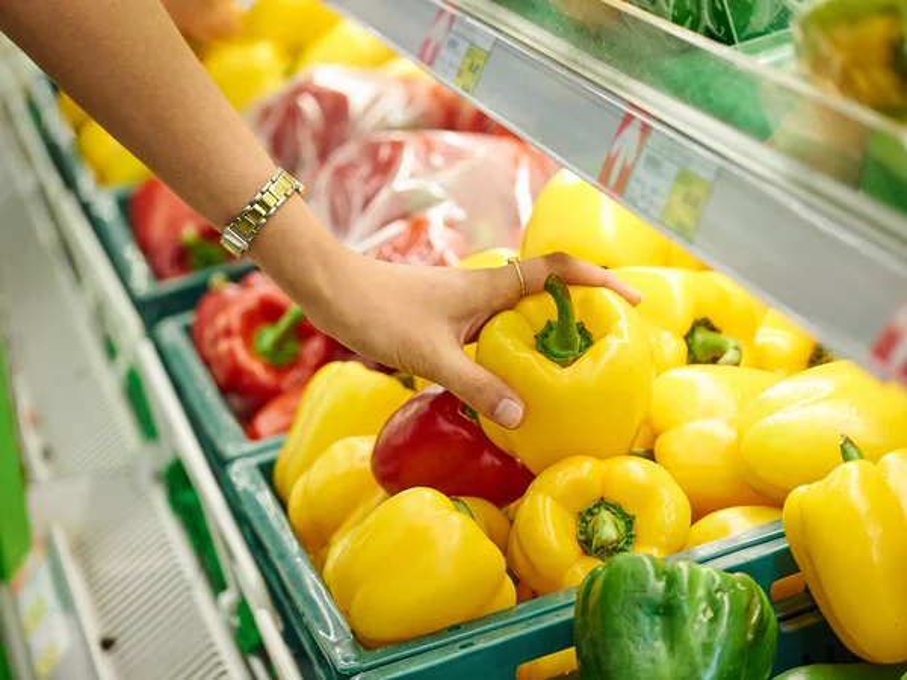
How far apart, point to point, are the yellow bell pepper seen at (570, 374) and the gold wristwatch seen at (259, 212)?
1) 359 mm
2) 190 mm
2
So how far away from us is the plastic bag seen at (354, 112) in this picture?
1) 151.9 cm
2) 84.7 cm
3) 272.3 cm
1
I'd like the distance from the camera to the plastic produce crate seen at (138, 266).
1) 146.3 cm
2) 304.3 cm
1
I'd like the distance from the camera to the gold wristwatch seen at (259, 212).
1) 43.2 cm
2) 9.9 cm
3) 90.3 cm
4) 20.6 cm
3
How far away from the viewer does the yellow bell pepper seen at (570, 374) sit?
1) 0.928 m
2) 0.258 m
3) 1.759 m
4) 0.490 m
1
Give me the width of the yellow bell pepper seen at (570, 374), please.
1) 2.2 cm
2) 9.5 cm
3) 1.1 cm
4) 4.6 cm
2
